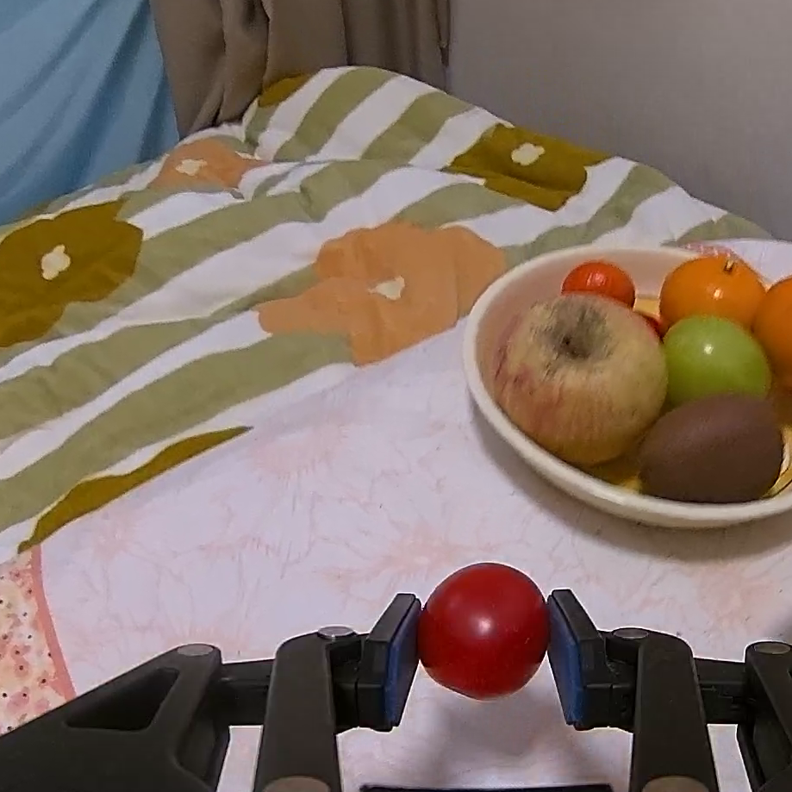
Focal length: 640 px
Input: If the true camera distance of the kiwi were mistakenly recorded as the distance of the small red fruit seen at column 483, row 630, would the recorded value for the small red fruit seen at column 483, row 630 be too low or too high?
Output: Too high
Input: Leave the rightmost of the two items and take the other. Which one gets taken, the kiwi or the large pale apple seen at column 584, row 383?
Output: The large pale apple
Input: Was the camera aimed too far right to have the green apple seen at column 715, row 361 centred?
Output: No
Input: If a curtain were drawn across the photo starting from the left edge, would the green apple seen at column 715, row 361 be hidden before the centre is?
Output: No
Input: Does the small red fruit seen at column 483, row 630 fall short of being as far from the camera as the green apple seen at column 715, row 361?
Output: Yes
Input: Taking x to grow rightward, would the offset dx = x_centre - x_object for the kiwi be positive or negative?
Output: Negative
